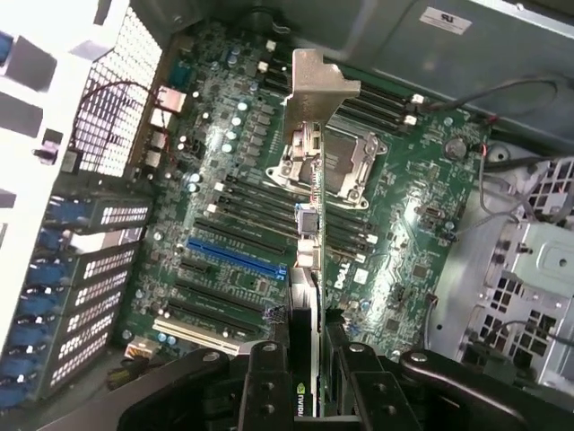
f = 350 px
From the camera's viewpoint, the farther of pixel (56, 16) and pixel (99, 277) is pixel (56, 16).
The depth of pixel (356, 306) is 0.34 m.
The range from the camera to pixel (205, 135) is 0.33 m.
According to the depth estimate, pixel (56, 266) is 0.22 m from the camera.
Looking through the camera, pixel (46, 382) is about 0.24 m away.
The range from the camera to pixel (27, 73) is 0.32 m.
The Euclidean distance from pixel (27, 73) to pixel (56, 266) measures 0.22 m.
